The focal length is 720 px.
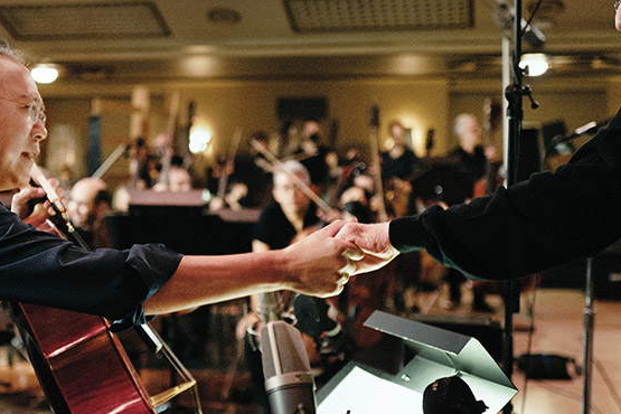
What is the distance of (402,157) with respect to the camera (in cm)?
766

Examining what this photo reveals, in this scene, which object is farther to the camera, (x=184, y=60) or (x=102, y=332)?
(x=184, y=60)

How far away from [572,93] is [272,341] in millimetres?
12020

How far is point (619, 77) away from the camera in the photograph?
468 inches

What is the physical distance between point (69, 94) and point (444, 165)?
31.2 ft

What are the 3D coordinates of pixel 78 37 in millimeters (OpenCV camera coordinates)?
(-3752, -2747, 11473)

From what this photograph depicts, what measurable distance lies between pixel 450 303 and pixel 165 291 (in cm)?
662

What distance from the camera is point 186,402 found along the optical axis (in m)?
4.59

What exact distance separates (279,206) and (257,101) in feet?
27.2

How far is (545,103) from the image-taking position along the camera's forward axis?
12345mm

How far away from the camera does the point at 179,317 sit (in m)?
6.09

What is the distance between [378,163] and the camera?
23.3 feet

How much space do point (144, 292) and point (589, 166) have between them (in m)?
0.91

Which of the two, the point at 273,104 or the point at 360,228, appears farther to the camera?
the point at 273,104

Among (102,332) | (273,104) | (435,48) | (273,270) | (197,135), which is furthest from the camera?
(273,104)

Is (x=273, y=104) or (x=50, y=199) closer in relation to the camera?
(x=50, y=199)

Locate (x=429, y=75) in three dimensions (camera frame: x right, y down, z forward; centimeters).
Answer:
(209, -231, 1253)

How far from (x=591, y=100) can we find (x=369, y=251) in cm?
1160

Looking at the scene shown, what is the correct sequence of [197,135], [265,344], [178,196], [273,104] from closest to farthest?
[265,344], [178,196], [197,135], [273,104]

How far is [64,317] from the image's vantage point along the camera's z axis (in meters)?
2.08

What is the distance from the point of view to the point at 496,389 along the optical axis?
1.52 m

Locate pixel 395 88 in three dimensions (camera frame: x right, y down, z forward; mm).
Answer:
(1512, -2100, 12665)

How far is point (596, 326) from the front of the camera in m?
7.09
